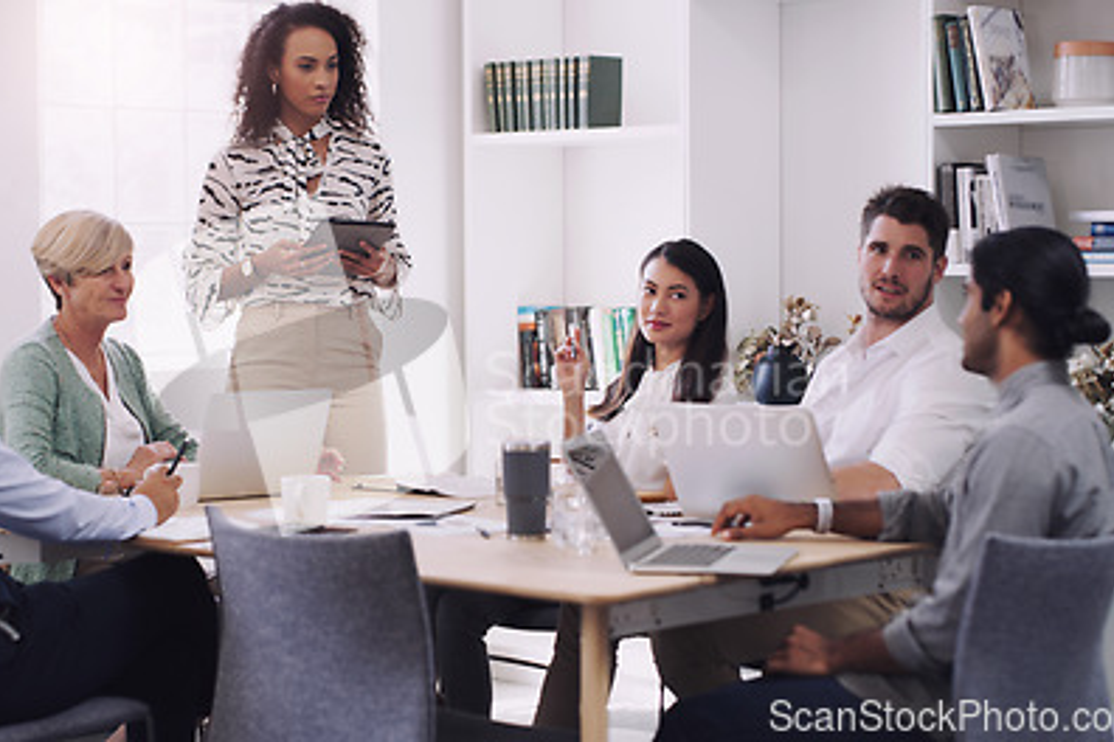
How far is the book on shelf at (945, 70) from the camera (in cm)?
458.6
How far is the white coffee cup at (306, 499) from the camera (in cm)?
303.3
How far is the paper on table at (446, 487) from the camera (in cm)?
357.4
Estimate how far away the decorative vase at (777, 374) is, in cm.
481.6
